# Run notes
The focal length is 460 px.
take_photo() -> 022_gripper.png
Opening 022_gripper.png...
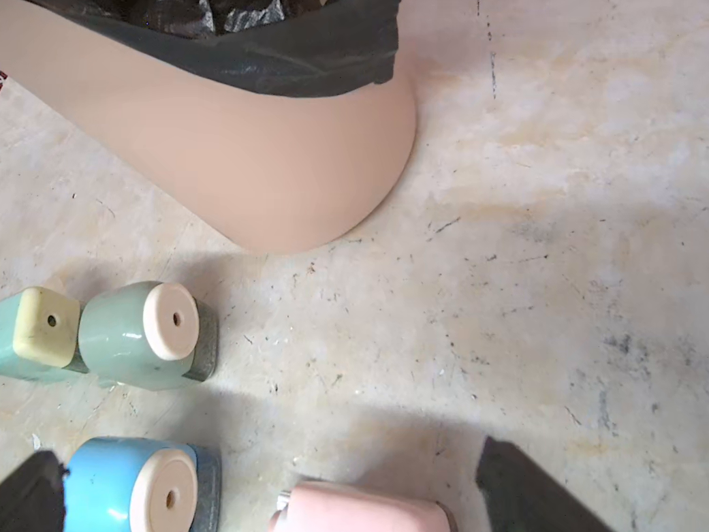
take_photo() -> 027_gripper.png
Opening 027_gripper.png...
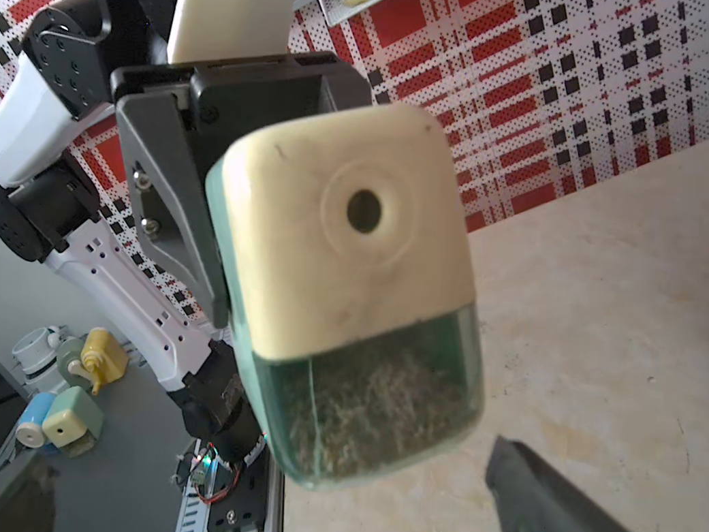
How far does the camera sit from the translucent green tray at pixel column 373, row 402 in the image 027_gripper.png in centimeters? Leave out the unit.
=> 10.5
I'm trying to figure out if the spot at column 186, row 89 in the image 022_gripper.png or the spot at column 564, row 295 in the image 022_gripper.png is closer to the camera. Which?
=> spot at column 186, row 89 in the image 022_gripper.png
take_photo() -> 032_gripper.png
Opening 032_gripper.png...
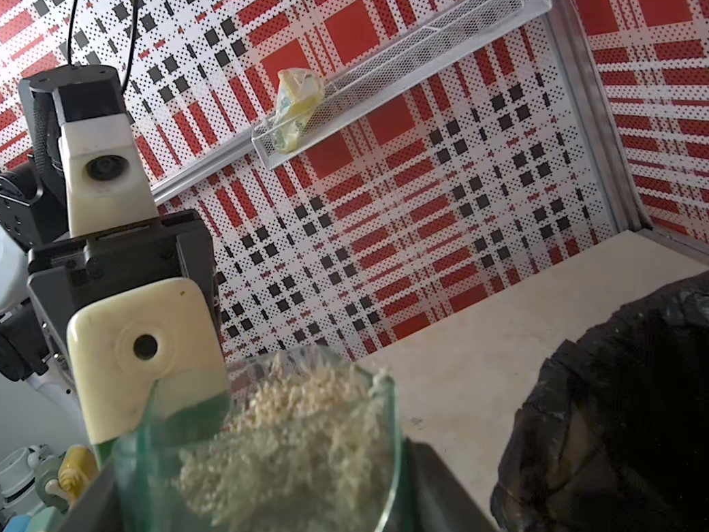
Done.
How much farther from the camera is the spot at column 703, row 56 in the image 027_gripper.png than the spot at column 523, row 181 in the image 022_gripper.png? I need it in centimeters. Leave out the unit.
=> 41.8
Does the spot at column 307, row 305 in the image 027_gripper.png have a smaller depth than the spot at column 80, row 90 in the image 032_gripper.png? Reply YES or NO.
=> YES
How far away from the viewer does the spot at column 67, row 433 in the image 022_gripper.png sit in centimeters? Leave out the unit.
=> 36.7
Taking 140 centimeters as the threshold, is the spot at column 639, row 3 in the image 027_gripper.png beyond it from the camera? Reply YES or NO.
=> NO
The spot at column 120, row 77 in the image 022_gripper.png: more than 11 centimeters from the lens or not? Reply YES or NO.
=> YES
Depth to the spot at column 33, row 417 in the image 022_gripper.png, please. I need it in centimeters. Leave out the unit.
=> 38.5
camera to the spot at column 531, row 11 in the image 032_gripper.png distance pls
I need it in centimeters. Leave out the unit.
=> 67.2
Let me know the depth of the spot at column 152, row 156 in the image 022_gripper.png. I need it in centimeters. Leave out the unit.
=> 22.4
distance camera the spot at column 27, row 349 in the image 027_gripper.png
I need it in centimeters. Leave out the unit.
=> 78.7
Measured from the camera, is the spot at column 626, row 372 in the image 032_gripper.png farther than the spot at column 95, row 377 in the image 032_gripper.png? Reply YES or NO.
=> YES
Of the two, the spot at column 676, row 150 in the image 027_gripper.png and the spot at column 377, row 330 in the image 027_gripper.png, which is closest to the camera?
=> spot at column 377, row 330 in the image 027_gripper.png
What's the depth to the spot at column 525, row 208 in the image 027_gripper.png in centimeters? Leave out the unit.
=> 83.9
